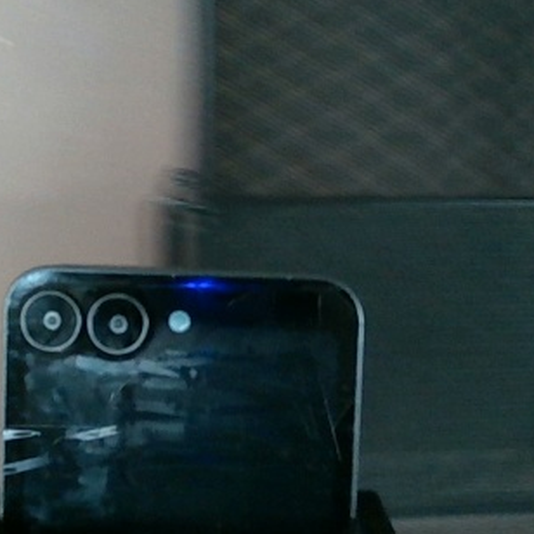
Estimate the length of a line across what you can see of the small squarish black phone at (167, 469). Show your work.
Actual span ≈ 7.6 cm
Edge pixels: (1, 465), (353, 474)
Span in the image = √((353 - 1)² + (474 - 465)²) = 352 px
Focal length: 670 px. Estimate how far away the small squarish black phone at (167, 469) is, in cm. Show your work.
Depth = focal length × actual span / span in the image = 670 × 7.6 / 352 = 14.5 cm
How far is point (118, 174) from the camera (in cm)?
38.5
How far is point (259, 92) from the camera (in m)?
0.380
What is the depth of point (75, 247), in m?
0.393
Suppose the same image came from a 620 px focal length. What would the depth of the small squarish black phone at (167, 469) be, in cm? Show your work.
Depth = focal length × actual span / span in the image = 620 × 7.6 / 352 = 13.4 cm
